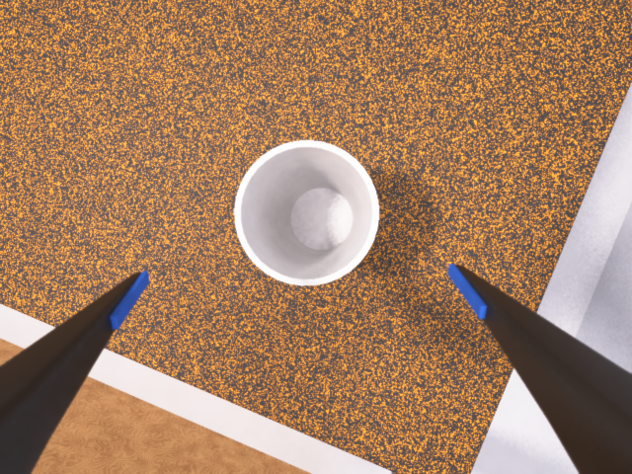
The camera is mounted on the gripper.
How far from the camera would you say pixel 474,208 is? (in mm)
322
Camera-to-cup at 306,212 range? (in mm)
329
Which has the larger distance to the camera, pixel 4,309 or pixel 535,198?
pixel 4,309
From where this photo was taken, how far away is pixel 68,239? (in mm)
350
